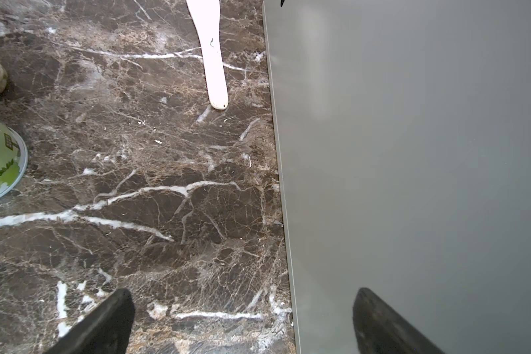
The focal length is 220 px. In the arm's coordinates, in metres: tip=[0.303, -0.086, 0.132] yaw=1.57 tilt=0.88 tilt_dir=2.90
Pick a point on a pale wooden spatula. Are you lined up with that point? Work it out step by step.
Pale wooden spatula: pixel (199, 6)
Going straight down, the gripper lands at: (202, 286)
Error right in the picture ~ -0.025 m
Error up in the picture ~ 0.338 m
Picture right, in the arm's axes = (cos(yaw), sin(yaw)) = (cos(1.57), sin(1.57)) = (0.001, 1.000)
Picture up, in the arm's axes = (-sin(yaw), cos(yaw)) = (-1.000, 0.001)
Move = error right * picture right + error up * picture up = -0.025 * (0.001, 1.000) + 0.338 * (-1.000, 0.001) = (-0.338, -0.025) m
Target = tip + move = (0.303, -0.086) + (-0.338, -0.025) = (-0.035, -0.111) m
Length of the move = sqrt((-0.338)**2 + (-0.025)**2) = 0.339 m
Lined up (within 0.02 m)? 0.339 >= 0.02, so no
